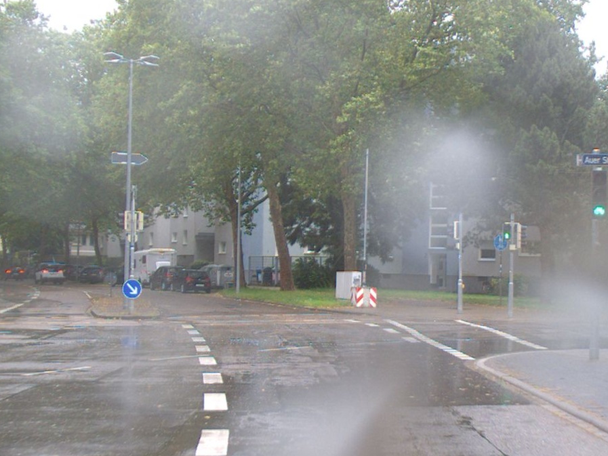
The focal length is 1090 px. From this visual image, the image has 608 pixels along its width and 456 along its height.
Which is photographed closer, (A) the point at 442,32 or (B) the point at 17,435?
(B) the point at 17,435

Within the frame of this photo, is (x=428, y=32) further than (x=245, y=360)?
Yes

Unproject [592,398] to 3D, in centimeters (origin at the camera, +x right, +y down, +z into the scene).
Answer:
(341, 193, 1271)

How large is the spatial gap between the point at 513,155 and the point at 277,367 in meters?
27.4

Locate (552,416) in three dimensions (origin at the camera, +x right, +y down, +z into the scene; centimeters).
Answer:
(260, 188, 1125)

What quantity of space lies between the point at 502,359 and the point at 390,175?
26.1 m

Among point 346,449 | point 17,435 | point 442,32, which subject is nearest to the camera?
point 346,449

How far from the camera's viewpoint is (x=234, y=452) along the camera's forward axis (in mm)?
9141

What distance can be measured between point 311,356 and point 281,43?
2746cm

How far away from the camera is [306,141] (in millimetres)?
46689

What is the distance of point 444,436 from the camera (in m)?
10.1

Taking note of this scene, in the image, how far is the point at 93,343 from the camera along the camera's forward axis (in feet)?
118

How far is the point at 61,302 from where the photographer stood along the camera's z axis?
35672mm

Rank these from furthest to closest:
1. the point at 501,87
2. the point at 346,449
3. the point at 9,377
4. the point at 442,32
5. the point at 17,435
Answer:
the point at 501,87 > the point at 442,32 > the point at 9,377 > the point at 17,435 > the point at 346,449

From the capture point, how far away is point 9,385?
14.5m

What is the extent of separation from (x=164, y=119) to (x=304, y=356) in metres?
29.9

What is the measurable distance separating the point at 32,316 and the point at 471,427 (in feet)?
88.2

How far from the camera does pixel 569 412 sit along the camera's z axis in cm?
1163

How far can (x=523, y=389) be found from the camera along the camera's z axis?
45.9 ft

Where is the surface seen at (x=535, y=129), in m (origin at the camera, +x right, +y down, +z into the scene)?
(8.99, -3.66, 42.13)

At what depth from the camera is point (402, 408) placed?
12.0 metres

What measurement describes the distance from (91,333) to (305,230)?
4290 centimetres
